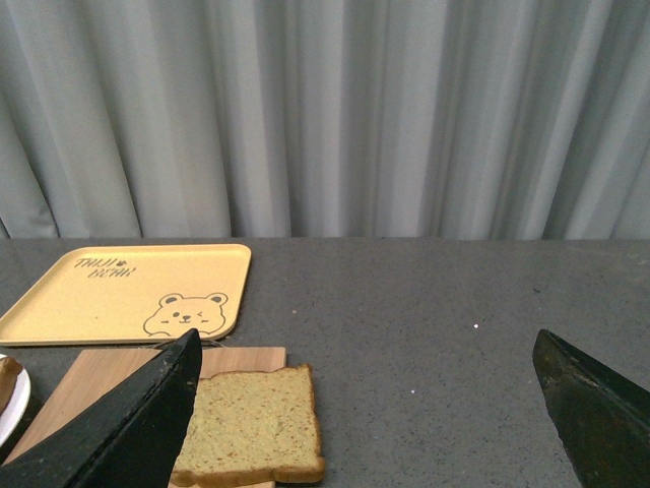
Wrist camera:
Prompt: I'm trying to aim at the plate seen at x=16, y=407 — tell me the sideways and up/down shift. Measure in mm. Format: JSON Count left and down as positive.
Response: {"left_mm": 307, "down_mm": 257}

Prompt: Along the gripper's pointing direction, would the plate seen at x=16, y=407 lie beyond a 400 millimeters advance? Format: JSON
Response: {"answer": false}

